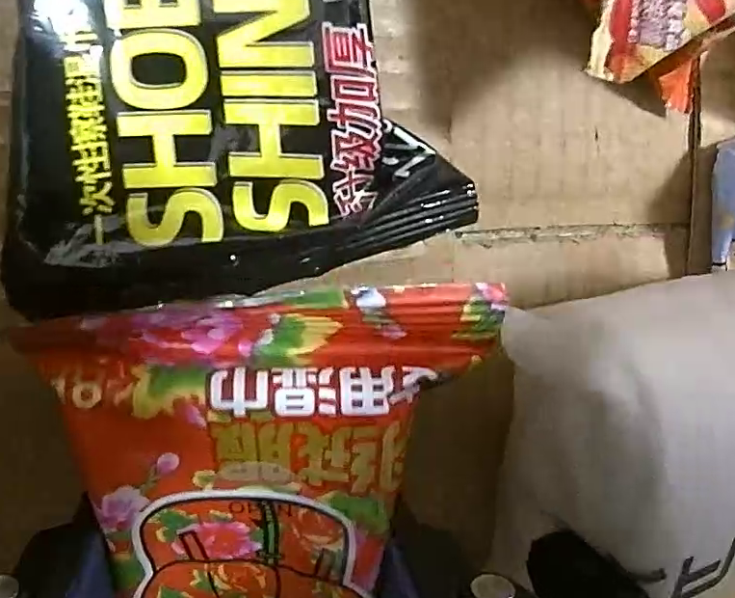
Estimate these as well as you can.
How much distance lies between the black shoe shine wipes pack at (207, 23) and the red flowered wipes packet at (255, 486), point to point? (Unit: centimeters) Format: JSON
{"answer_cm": 6.7}
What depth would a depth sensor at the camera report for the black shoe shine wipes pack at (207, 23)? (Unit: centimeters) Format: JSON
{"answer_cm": 7.4}
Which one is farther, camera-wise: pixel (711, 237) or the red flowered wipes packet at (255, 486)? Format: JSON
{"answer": "pixel (711, 237)"}
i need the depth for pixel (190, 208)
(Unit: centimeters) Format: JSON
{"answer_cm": 7.9}
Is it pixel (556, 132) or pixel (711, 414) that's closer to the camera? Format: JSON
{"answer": "pixel (711, 414)"}
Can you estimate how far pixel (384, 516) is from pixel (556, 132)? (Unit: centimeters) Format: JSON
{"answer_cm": 7.4}
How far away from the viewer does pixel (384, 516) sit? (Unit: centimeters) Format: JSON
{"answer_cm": 8.8}
